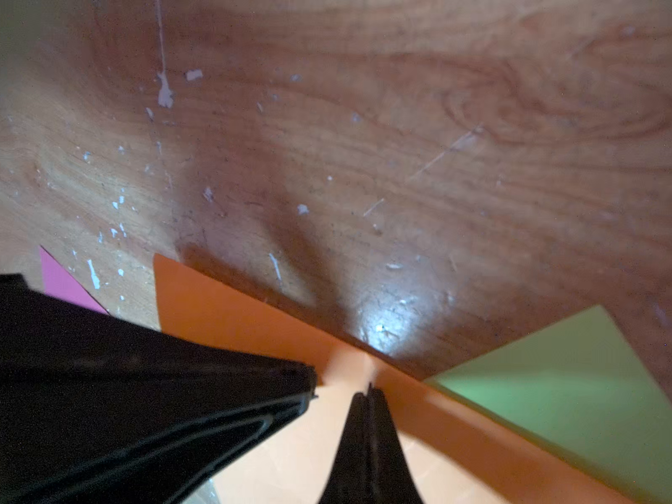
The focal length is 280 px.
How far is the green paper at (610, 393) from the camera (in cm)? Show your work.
Real span ≈ 3.5 cm
Edge pixels: (570, 464), (634, 352)
Span in pixels = √((634 - 570)² + (464 - 352)²) = 129 px
Depth = focal length · real span / span in pixels = 280 · 3.5 / 129 = 7.6 cm
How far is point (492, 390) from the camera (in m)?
0.084
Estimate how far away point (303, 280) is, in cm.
10.8
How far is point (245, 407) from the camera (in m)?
0.075
